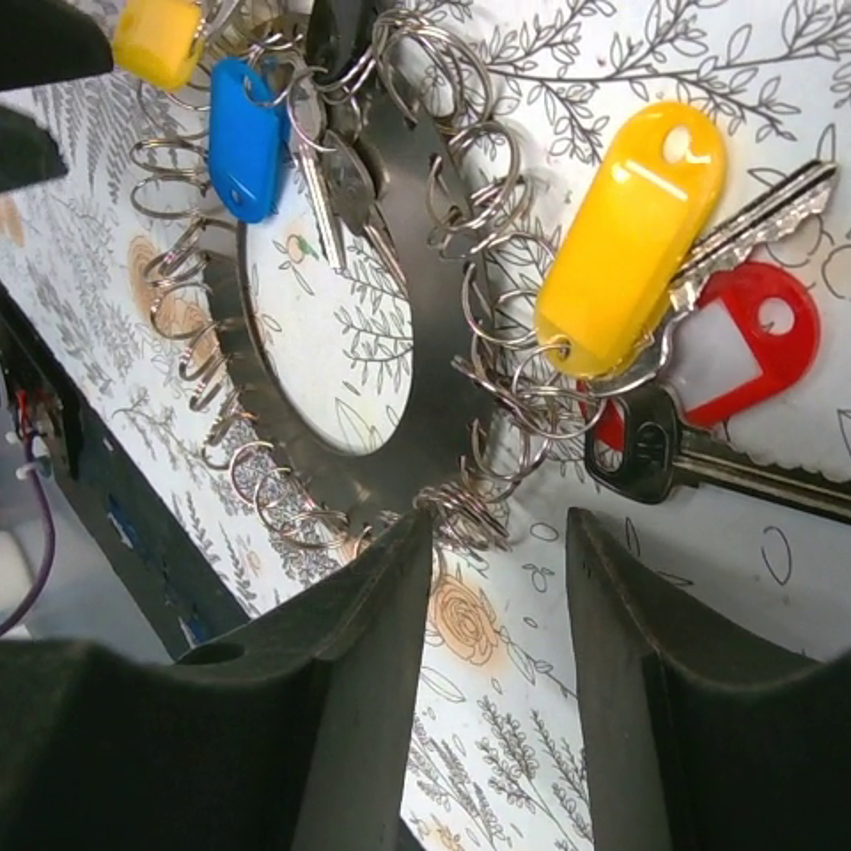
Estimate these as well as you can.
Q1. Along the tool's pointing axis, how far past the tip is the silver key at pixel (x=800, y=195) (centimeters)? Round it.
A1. 1

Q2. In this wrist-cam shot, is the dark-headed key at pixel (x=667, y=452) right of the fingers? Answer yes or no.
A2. Yes

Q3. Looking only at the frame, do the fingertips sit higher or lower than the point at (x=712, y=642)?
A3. Higher

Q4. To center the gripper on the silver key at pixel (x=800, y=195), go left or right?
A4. right

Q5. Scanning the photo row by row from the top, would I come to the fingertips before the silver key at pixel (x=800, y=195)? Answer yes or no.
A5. No

